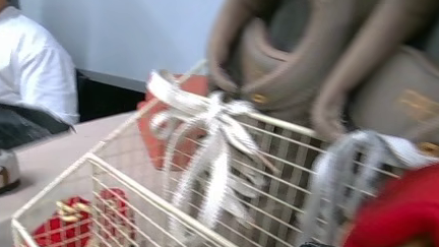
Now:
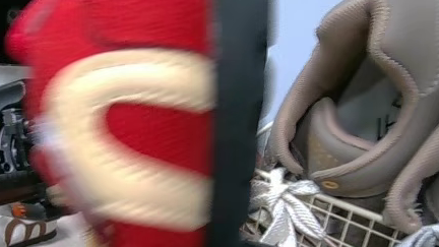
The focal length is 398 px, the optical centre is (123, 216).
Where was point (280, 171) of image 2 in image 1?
[218, 94]
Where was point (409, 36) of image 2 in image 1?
out of view
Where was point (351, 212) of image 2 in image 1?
[285, 129]
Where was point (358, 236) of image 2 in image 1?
[293, 151]
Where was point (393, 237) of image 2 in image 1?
[321, 148]
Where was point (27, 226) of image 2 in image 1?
out of view
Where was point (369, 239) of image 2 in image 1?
[301, 152]
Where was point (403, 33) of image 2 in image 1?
out of view
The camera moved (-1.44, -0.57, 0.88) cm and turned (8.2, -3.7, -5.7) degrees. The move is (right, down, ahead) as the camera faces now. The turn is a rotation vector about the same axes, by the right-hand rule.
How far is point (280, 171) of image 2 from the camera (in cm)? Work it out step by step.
Match in image 1: (218, 94)
Lens distortion: small
Without the rotation = (218, 94) rotated by (-8.2, 3.7, 5.7) degrees = (251, 163)
Shift in x = 251 − 280 = -29 px
Pixels from centre = 251 − 123 = 128 px
Depth = (focal length × move right − pixels from centre × move ahead) / shift = (398 × (-1.44) − 128 × 0.88) / (-29) = (-573.12 − 112.64) / (-29) = -685.76 / (-29) = 23.6 cm
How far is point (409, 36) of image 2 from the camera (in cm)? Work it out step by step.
Match in image 1: out of view, so can't triangulate
Depth ≈ 16.7 cm
